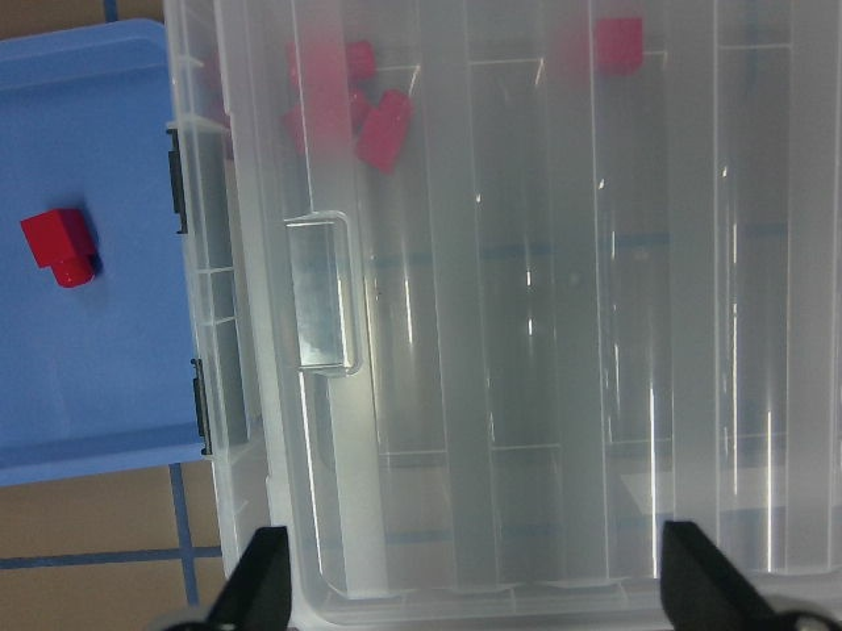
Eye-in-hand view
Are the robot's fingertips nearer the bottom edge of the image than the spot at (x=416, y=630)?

No.

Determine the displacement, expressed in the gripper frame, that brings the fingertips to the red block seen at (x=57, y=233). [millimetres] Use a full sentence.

I can touch the red block seen at (x=57, y=233) with my fingertips by moving 289mm to the left, 87mm up and 304mm forward.

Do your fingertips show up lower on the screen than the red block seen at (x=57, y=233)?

Yes.

